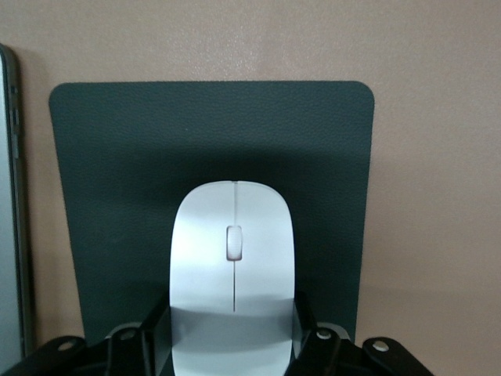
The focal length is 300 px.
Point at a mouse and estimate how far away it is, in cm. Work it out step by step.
Pixel: (232, 276)
Edges: (169, 278), (293, 278)
Size in the image = 293 - 169 = 124 px
Actual size: about 5.7 cm
Depth = focal length * actual size / size in the image = 300 * 5.7 / 124 = 13.8 cm
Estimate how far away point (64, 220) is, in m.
0.16
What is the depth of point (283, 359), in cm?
14.3
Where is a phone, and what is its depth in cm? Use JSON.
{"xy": [16, 324], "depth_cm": 16.6}
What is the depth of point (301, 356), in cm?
9.7
